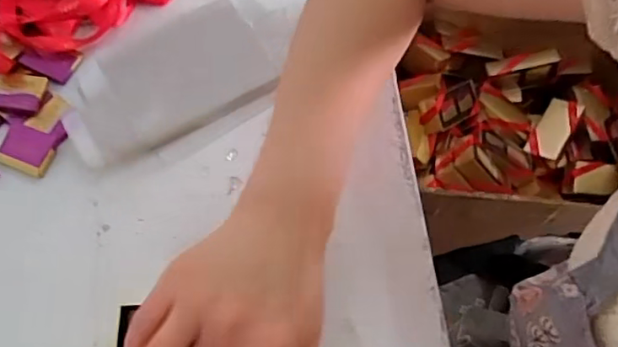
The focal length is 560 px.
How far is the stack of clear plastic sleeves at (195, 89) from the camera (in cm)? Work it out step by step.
Opposite edges: (64, 122), (298, 14)
Actual size ≈ 19.6 cm
Size in pixels = sqrt((298 - 64)^2 + (122 - 14)^2) = 258 px
Distance from the camera = focal length * actual size / size in pixels = 560 * 19.6 / 258 = 42.5 cm
